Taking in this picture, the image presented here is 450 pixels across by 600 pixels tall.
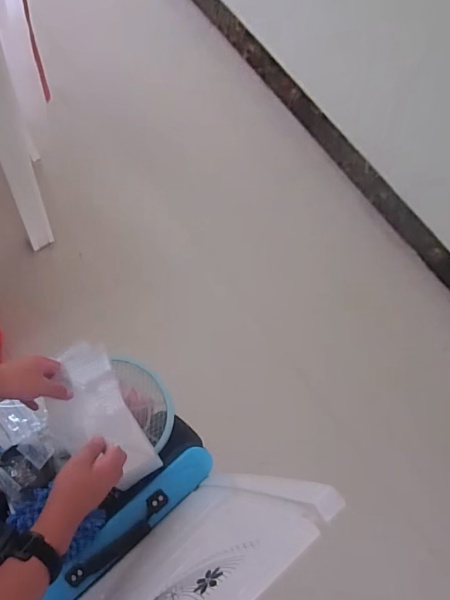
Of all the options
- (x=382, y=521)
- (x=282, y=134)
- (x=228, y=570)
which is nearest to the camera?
(x=228, y=570)

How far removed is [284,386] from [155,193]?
86.9 cm

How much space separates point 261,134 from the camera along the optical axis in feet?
6.853

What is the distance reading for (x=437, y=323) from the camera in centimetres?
172.5

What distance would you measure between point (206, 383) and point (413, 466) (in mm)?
796

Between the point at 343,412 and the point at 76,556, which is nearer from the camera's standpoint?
the point at 76,556

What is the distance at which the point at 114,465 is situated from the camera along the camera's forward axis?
51.0cm

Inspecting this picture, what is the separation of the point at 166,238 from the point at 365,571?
1.370 meters

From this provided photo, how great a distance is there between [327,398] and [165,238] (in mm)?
870

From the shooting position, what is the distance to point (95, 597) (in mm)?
587

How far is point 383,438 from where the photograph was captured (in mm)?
1692

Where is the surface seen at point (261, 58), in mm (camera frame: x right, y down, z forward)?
(84, -838, 2058)

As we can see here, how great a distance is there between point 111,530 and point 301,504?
0.401m

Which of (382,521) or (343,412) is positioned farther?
(343,412)

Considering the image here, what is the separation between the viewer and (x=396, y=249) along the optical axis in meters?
1.783

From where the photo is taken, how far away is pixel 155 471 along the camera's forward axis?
72.0cm

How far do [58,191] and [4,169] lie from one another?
46.6 cm

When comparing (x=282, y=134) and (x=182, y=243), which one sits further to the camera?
(x=282, y=134)

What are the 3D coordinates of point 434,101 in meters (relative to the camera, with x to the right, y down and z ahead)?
(0.578, -0.529, 1.715)

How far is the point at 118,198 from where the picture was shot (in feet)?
5.608

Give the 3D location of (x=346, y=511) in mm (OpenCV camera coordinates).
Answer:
(449, 796, 1597)

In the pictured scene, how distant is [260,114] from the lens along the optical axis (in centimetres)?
209.8

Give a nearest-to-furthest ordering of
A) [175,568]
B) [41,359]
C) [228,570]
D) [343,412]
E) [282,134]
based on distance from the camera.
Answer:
[228,570], [175,568], [41,359], [343,412], [282,134]
